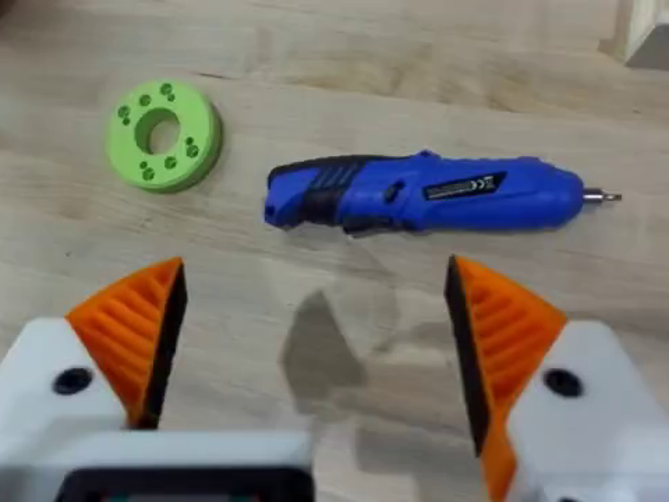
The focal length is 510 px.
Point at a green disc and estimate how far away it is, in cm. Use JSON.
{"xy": [163, 172], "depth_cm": 38.3}
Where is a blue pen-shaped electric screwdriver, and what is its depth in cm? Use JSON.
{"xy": [420, 193], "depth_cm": 32.1}
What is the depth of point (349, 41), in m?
0.393
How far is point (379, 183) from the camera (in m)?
0.330
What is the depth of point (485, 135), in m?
0.361
